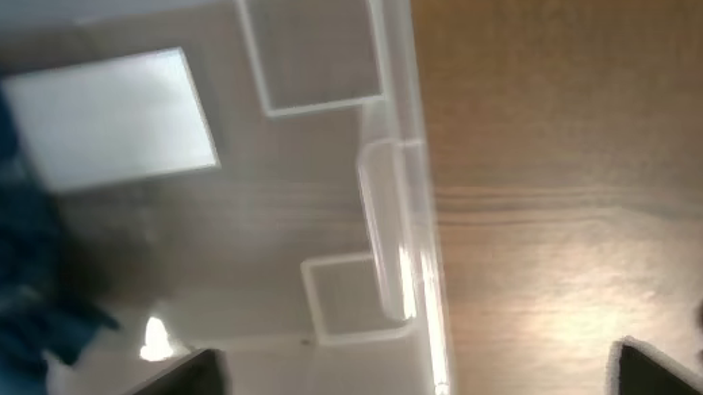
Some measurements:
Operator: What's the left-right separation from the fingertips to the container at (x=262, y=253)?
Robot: left by 10.0 cm
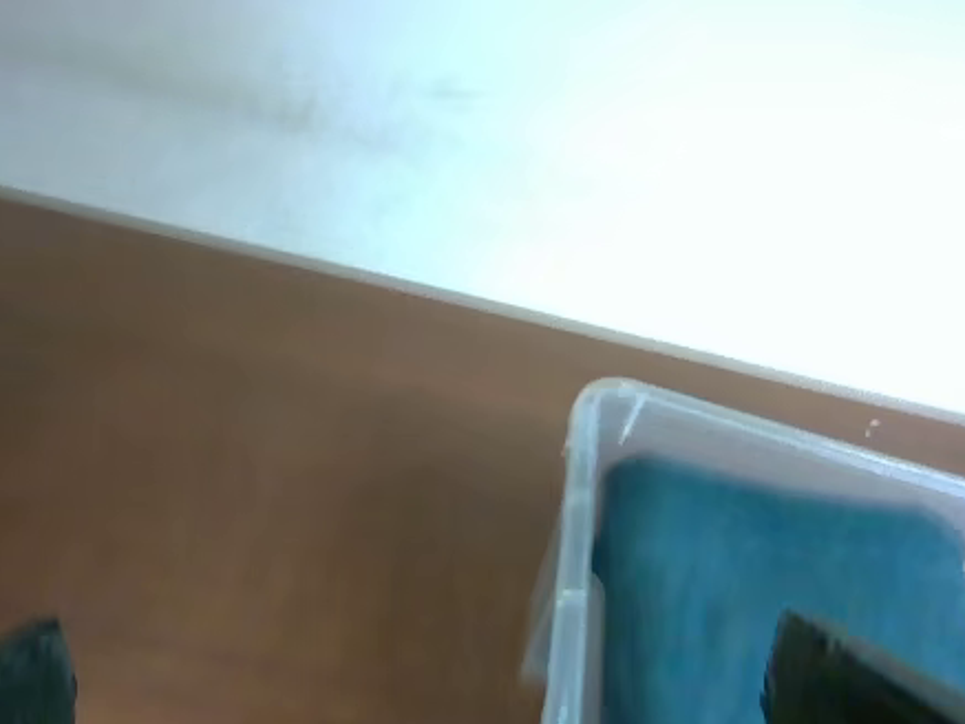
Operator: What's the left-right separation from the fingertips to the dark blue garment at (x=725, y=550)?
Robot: right by 11.8 cm
